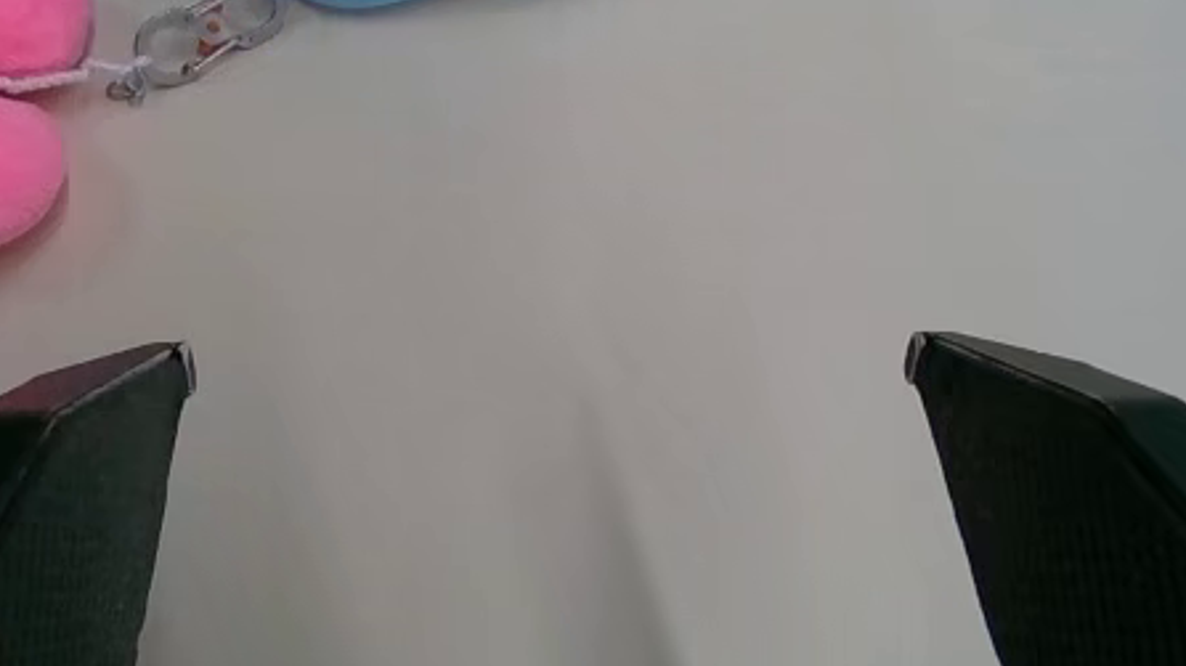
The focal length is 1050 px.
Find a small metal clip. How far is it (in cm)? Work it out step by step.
Pixel: (184, 43)
Endpoints: (177, 8), (207, 70)
Span in pixels = sqrt((207 - 177)^2 + (70 - 8)^2) = 69 px
True span: about 1.4 cm
Depth = focal length * true span / span in pixels = 1050 * 1.4 / 69 = 21.3 cm
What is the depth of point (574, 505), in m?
0.172
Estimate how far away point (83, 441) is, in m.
0.077
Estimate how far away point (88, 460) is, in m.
0.077
